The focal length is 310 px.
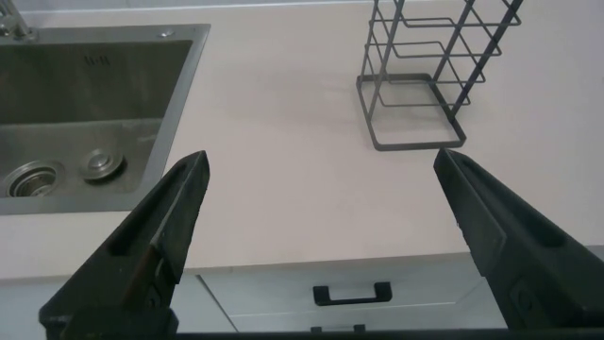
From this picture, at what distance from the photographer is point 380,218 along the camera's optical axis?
0.325 metres

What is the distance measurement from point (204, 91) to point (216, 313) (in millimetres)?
334

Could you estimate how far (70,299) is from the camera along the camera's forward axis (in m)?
0.067

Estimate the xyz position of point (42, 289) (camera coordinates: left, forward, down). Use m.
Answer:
(0.262, 0.305, 0.118)

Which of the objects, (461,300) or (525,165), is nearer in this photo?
(525,165)

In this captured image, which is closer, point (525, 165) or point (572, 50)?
point (525, 165)

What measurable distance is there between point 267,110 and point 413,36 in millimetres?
360

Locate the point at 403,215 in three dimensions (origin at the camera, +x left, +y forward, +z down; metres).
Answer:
(-0.109, 0.327, 0.045)

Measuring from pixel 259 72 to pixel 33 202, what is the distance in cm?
34.9

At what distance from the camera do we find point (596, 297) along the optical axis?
0.064 metres

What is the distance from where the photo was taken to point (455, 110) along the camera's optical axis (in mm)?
415

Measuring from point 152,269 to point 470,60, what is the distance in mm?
611

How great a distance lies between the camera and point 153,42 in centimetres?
57.8

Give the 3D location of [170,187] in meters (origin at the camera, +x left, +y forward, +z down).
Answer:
(0.045, 0.104, 0.005)

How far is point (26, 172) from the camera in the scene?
0.617 metres

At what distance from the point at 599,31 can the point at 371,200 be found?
0.681 meters

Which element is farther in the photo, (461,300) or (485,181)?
(461,300)

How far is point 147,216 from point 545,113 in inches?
21.39

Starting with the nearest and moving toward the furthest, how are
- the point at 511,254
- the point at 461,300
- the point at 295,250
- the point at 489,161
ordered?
the point at 511,254 < the point at 295,250 < the point at 489,161 < the point at 461,300

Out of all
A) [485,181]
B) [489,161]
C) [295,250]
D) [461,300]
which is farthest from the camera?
[461,300]

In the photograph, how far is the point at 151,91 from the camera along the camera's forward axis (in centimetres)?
64.5

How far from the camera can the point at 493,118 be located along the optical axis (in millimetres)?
432

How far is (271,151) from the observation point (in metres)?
0.388
